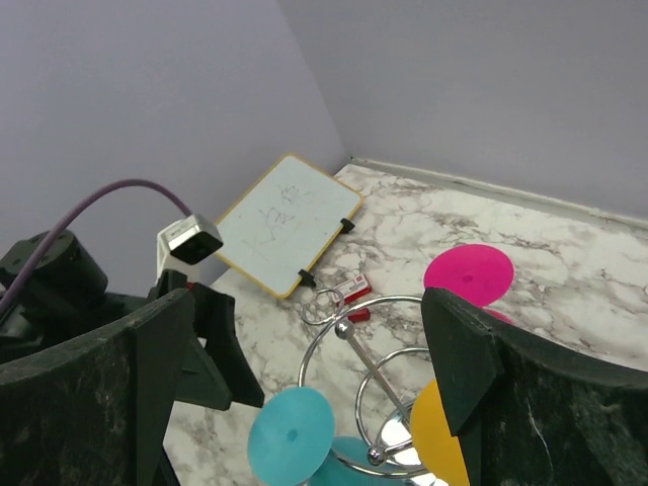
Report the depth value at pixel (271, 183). approx. 856mm
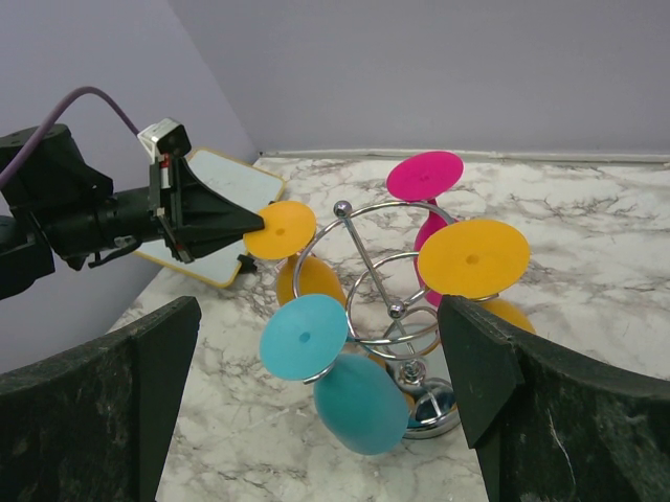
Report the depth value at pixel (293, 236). approx. 398mm
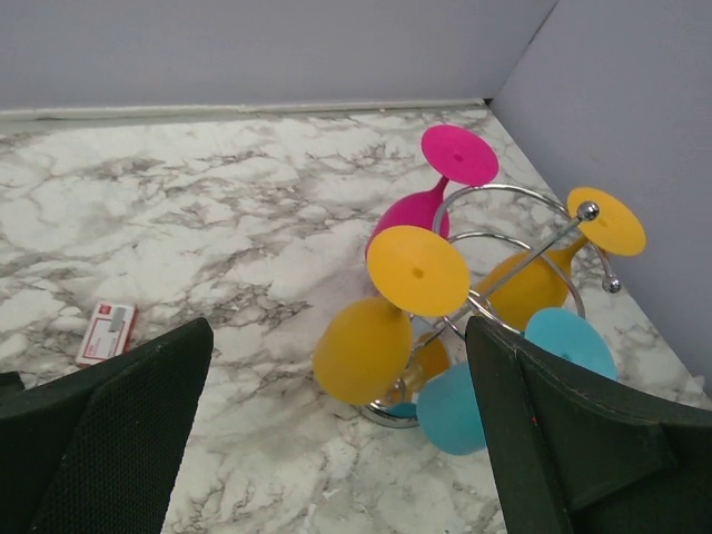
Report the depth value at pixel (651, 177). approx. 728mm
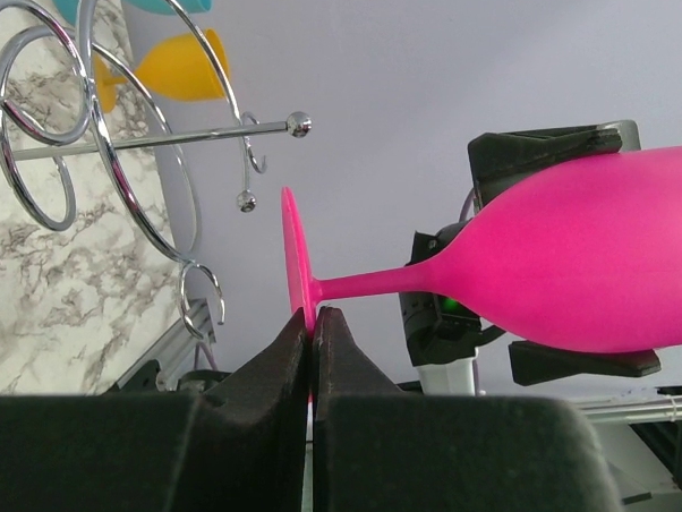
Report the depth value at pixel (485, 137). approx. 224mm
